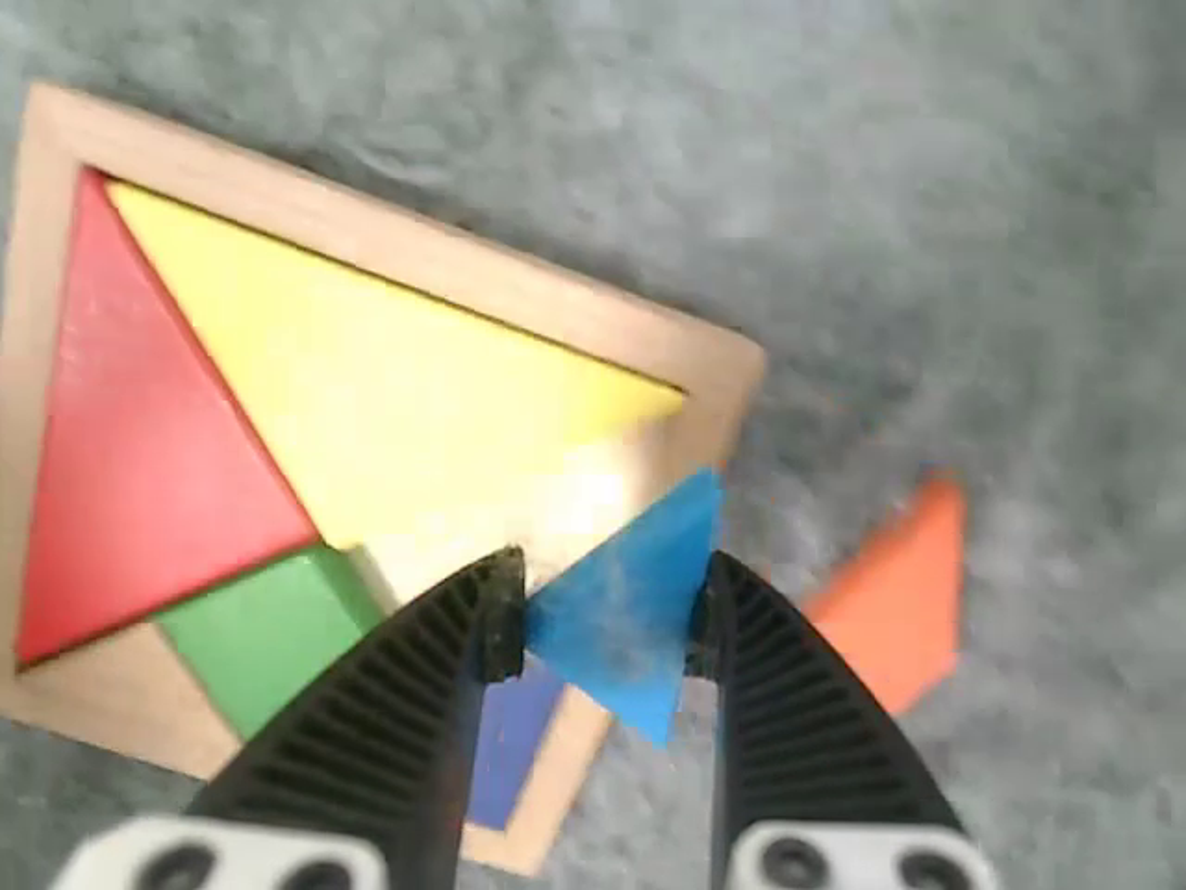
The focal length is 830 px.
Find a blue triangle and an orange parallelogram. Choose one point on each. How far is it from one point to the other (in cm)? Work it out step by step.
Blue triangle: pixel (630, 614), depth ≈ 11.6 cm
Orange parallelogram: pixel (890, 590), depth ≈ 15.2 cm
Offset across the image ≈ 4.8 cm
Depth offset = 15.2 - 11.6 = 3.6 cm
Distance = √(offset across the image² + depth offset²) = √(4.8² + 3.6²) = 6.0 cm
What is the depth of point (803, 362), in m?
0.148
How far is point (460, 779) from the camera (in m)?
0.093
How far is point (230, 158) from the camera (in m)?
0.132
